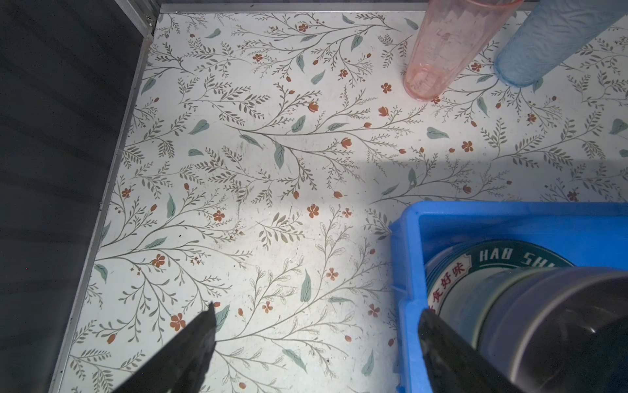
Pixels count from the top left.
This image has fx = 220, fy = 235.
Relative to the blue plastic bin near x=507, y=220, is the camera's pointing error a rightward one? no
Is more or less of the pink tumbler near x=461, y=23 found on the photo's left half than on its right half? less
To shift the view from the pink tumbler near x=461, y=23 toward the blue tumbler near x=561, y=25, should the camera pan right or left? right
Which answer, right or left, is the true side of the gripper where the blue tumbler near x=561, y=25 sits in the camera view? right
